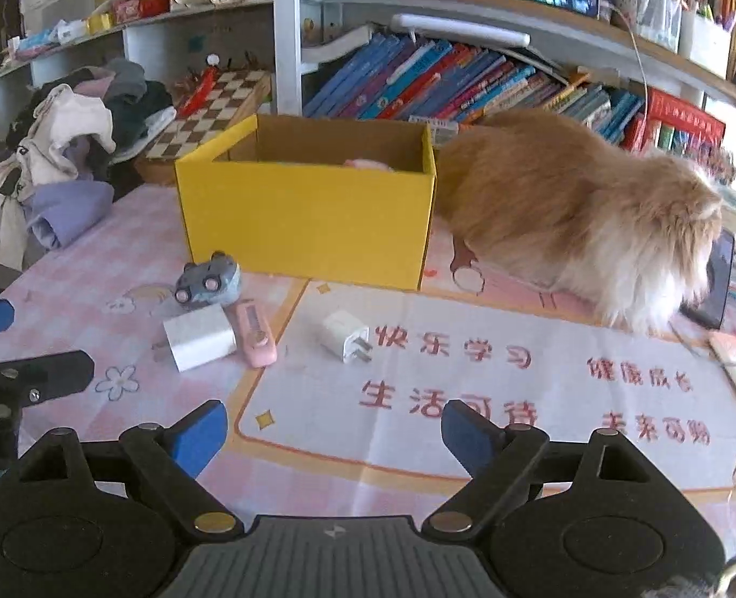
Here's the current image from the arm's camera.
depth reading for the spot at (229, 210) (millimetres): 349
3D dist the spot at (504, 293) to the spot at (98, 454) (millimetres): 381
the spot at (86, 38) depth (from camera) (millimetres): 622
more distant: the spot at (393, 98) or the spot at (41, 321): spot at (393, 98)
